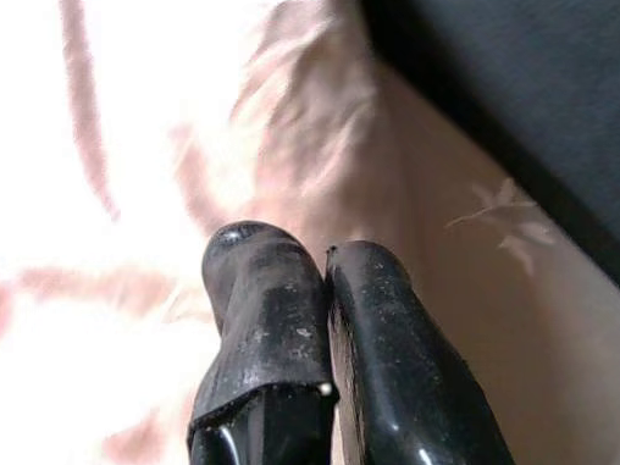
Prompt: Please report how much more distance separates the camera from the spot at pixel (92, 62) than from the spot at pixel (266, 195). Report lengths in mm. Roughly is fine.
Response: 50 millimetres

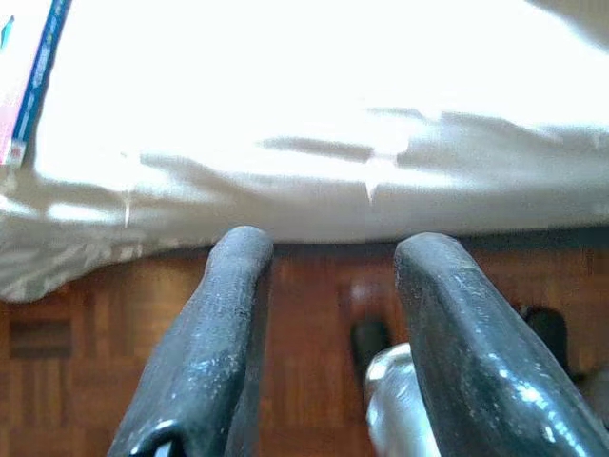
Prompt: Please report how much more distance separates the camera from the spot at pixel (466, 96) than from the spot at pixel (218, 327). Report lengths in mm. Roughly is fine.
Response: 189 millimetres

